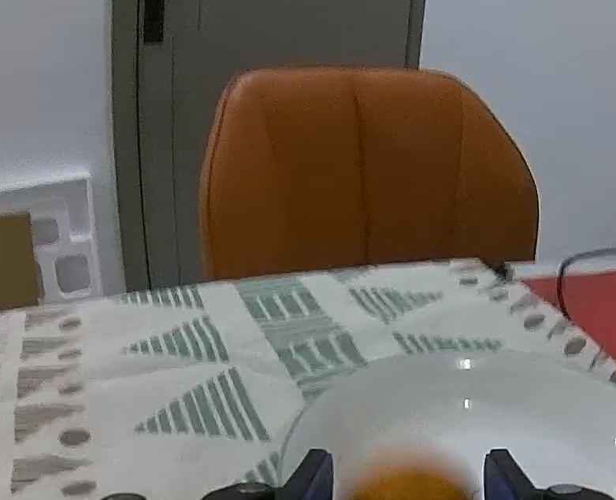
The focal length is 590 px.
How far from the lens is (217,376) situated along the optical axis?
14.20 inches

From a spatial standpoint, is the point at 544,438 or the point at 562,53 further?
the point at 562,53

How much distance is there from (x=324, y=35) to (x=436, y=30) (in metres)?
0.322

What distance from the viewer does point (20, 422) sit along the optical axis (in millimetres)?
316

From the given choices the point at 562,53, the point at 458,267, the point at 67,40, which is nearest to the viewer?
the point at 458,267

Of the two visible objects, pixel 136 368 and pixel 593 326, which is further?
pixel 593 326

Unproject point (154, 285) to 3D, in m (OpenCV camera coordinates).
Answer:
(-0.466, 0.097, 1.728)

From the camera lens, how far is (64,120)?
1487 mm

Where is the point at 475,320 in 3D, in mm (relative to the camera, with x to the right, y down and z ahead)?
(126, 53, 430)

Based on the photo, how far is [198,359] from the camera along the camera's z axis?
14.97 inches

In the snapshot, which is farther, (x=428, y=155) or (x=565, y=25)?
(x=565, y=25)

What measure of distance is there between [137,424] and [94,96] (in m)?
1.373

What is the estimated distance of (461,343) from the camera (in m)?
0.401

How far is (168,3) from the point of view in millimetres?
1458

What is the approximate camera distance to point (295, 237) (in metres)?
0.715

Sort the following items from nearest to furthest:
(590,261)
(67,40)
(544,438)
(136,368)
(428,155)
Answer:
(544,438) → (136,368) → (590,261) → (428,155) → (67,40)

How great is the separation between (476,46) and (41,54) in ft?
3.749

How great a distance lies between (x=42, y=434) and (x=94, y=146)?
1366mm

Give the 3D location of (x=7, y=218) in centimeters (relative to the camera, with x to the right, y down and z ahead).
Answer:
(-84.1, -10.9, 148.1)

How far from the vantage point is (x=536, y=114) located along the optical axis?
3.956 feet

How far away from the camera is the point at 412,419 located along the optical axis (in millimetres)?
299

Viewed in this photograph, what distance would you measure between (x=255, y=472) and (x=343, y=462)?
0.158ft

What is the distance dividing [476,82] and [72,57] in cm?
106.8
